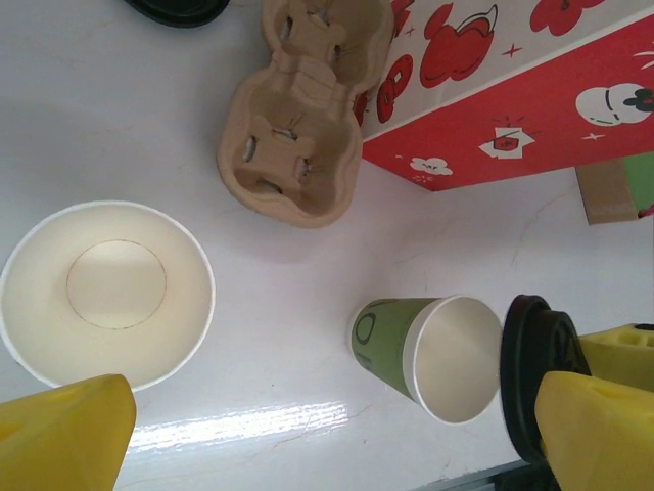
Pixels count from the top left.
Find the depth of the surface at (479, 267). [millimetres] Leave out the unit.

435

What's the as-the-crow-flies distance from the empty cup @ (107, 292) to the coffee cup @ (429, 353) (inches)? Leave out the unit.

9.6

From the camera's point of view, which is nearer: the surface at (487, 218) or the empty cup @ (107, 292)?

empty cup @ (107, 292)

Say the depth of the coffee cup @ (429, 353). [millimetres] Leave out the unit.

326

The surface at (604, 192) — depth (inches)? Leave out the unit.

19.7

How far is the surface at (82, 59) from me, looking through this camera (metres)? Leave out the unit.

0.270

